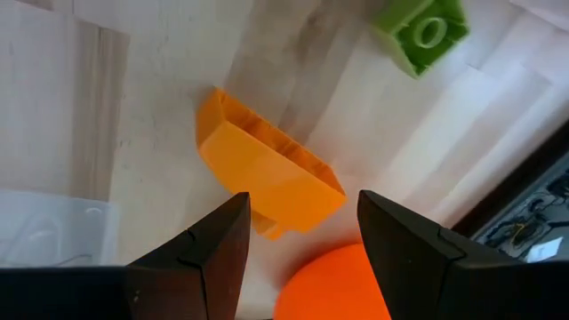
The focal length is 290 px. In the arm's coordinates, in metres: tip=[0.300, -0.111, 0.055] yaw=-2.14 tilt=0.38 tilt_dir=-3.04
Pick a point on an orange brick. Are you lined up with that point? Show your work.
Orange brick: pixel (266, 181)
Spot straight below the gripper: (278, 131)
Error right in the image: about -0.010 m
Error up in the image: about -0.018 m
Image right, in the arm's axes = (cos(yaw), sin(yaw)) = (cos(-2.14), sin(-2.14)) = (-0.539, -0.842)
Image up, in the arm's axes = (-sin(yaw), cos(yaw)) = (0.842, -0.539)
Move = error right * image right + error up * image up = -0.010 * (-0.539, -0.842) + (-0.018) * (0.842, -0.539) = (-0.010, 0.018) m
Target = tip + move = (0.300, -0.111) + (-0.010, 0.018) = (0.290, -0.093) m
Length of the move = sqrt((-0.010)^2 + 0.018^2) = 0.021 m
Lined up (within 0.02 m)? 0.021 >= 0.02, so no
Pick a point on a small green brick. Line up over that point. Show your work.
Small green brick: pixel (422, 32)
Spot straight below the gripper: (278, 131)
Error right in the image: about 0.067 m
Error up in the image: about 0.047 m
Image right, in the arm's axes = (cos(yaw), sin(yaw)) = (cos(-2.14), sin(-2.14)) = (-0.539, -0.842)
Image up, in the arm's axes = (-sin(yaw), cos(yaw)) = (0.842, -0.539)
Move = error right * image right + error up * image up = 0.067 * (-0.539, -0.842) + 0.047 * (0.842, -0.539) = (0.003, -0.082) m
Target = tip + move = (0.300, -0.111) + (0.003, -0.082) = (0.303, -0.193) m
Length of the move = sqrt(0.003^2 + (-0.082)^2) = 0.082 m
Lined up before the move (within 0.02 m)? 0.082 >= 0.02, so no
